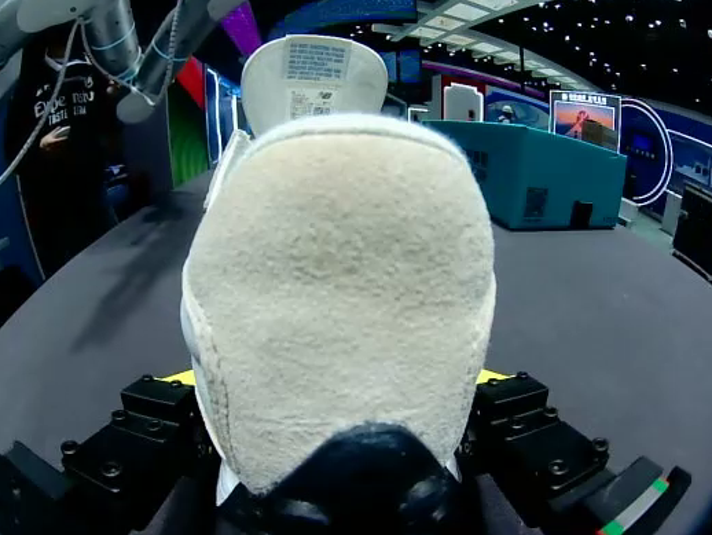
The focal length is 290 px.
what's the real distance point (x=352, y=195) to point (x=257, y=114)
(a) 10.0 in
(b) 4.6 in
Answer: (b)
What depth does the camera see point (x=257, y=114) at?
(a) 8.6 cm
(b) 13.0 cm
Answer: (b)
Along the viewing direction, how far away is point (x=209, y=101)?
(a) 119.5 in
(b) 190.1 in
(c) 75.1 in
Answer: (b)
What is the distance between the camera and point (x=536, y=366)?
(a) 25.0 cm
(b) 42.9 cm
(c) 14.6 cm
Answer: (c)
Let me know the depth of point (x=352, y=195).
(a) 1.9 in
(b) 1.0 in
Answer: (a)
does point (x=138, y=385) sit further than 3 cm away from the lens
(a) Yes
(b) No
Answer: (a)
